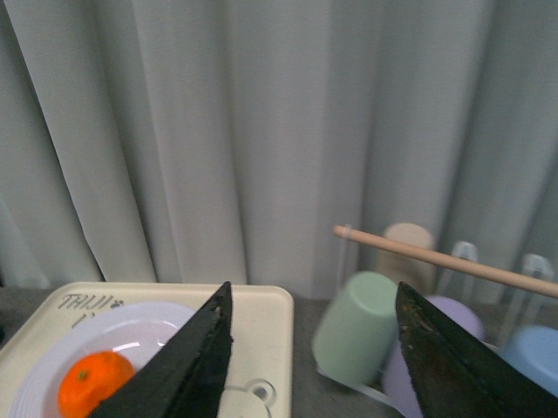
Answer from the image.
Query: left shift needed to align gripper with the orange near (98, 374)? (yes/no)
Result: yes
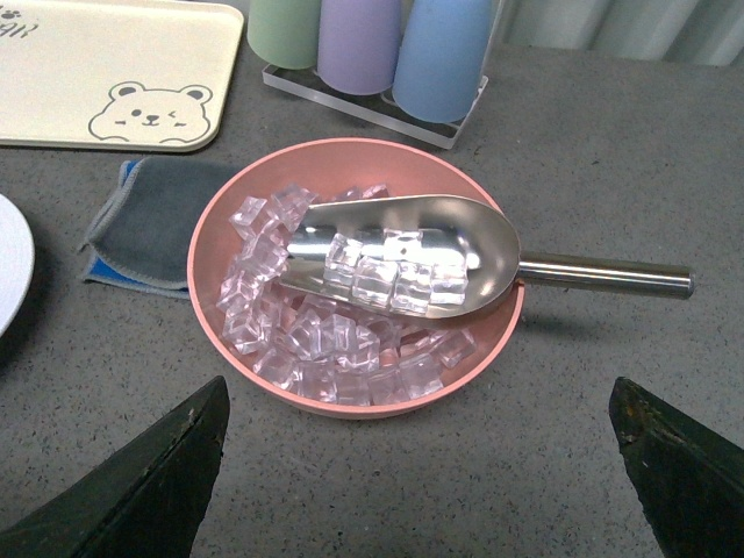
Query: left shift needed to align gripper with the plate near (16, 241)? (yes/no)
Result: yes
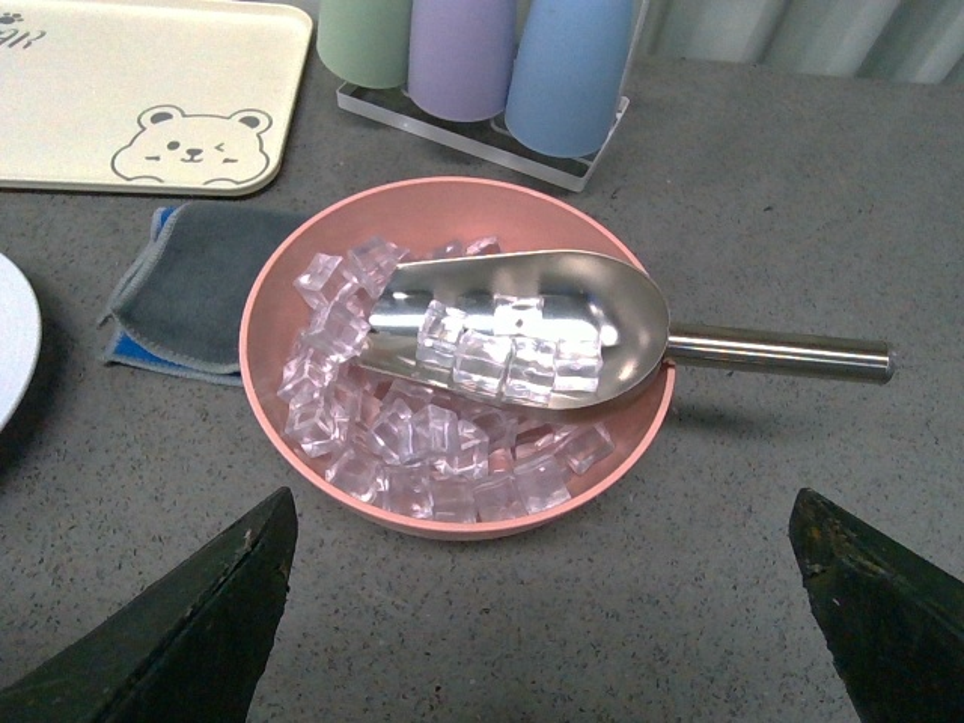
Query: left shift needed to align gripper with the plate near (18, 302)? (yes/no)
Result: yes
